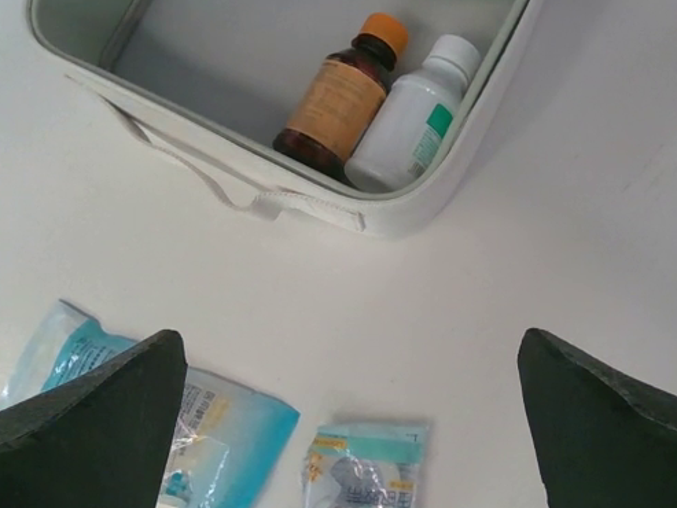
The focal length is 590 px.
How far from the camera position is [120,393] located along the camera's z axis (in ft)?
0.35

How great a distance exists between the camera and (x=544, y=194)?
35.9 centimetres

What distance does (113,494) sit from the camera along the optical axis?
0.341 ft

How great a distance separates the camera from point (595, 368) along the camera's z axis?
108mm

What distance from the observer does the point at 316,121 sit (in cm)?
33.4

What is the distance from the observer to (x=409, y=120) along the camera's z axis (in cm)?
32.7

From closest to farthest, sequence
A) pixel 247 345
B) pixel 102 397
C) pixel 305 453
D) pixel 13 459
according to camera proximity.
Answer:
1. pixel 13 459
2. pixel 102 397
3. pixel 305 453
4. pixel 247 345

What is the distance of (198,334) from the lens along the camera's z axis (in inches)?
14.49

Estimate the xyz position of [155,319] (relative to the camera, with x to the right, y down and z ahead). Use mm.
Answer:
(-114, 41, 373)

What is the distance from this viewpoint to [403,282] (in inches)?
14.13

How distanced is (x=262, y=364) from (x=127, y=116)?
165mm

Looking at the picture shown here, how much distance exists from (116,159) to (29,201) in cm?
6.5

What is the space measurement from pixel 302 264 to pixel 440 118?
0.12 m

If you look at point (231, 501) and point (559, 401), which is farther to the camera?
point (231, 501)

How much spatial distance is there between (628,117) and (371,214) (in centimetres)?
18.5

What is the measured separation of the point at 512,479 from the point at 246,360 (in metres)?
0.17

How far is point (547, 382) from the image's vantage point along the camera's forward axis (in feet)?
0.41

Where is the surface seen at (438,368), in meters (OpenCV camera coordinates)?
(0.060, 0.068, 0.346)

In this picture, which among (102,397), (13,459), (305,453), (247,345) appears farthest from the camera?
(247,345)

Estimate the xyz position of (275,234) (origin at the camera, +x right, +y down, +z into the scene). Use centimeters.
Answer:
(-3.9, -1.2, 37.5)

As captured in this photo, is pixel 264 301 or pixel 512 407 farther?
pixel 264 301

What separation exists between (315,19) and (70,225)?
21.0cm

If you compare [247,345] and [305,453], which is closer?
[305,453]
